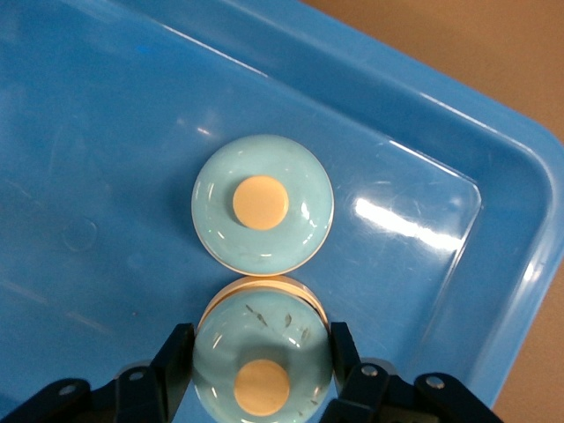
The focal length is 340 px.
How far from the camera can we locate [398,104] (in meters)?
0.15

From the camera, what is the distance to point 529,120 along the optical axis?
5.49 inches

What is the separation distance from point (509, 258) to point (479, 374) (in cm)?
5.0

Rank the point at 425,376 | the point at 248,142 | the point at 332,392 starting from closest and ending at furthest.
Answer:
the point at 425,376 < the point at 248,142 < the point at 332,392

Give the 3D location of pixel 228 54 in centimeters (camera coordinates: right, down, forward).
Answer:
(-2.7, -7.7, 16.6)

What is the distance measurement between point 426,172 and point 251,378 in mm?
123

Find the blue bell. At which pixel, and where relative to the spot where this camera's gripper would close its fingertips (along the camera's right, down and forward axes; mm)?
(256, 325), offset (1, -18, -38)

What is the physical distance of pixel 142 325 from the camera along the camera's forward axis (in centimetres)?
16.3

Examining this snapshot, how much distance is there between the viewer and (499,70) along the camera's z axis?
172 mm

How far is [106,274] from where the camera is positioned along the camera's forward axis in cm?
16.3

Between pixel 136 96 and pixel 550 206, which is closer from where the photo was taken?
pixel 550 206

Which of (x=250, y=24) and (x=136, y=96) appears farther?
(x=136, y=96)

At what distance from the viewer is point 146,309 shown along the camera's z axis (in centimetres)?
16.3

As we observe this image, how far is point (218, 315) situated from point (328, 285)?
0.189 feet

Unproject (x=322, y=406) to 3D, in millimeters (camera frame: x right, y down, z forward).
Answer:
(18, 90, 158)

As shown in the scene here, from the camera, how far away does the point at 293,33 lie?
0.14 m

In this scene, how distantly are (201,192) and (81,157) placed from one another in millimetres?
75

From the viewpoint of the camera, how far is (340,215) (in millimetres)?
166
